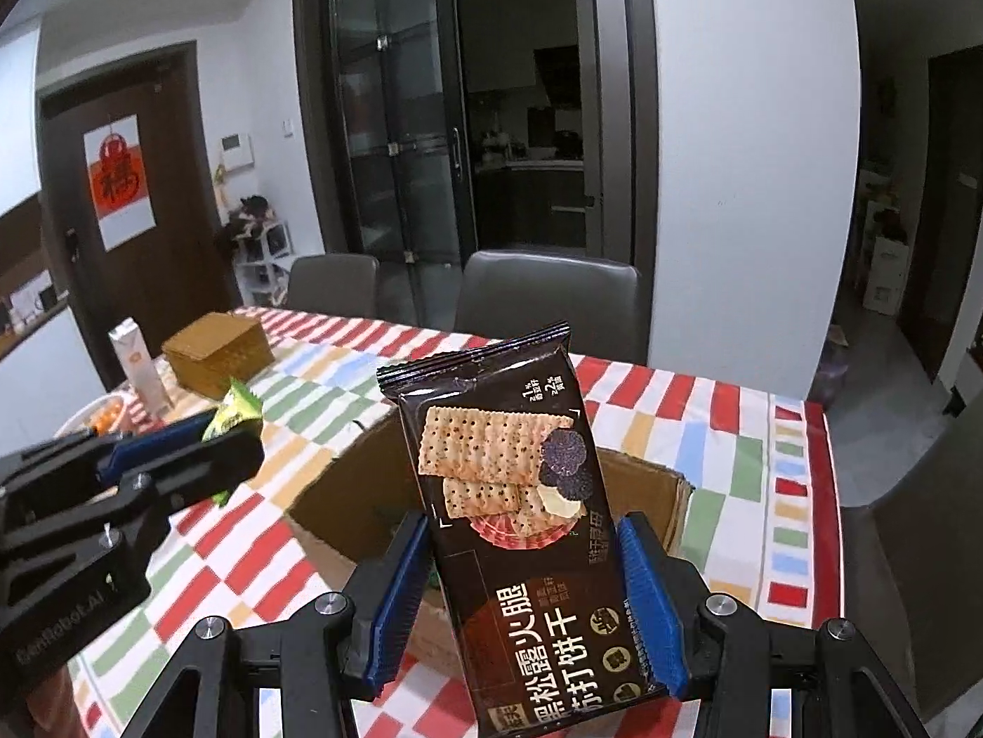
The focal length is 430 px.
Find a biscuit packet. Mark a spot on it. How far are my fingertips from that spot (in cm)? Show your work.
Where the fingertips would meet: pixel (528, 523), depth ≈ 12.9 cm
Biscuit packet: pixel (493, 419), depth ≈ 12.2 cm
Forward = object depth - fingertip depth = 12.2 - 12.9 = -0.7 cm
Right of the fingertips ≈ -1.0 cm
Down from the fingertips ≈ -3.2 cm
Total distance = sqrt(forward^2 + right^2 + down^2) = sqrt((-0.7)^2 + (-1.0)^2 + (-3.2)^2) = 3.4 cm
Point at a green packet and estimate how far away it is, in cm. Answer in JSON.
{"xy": [239, 410], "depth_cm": 12.9}
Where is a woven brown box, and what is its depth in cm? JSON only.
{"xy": [220, 346], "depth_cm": 63.4}
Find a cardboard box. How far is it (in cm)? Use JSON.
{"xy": [345, 517], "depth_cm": 30.5}
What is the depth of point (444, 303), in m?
1.952
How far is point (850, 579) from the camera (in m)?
0.526
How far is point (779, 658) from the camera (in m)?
0.062
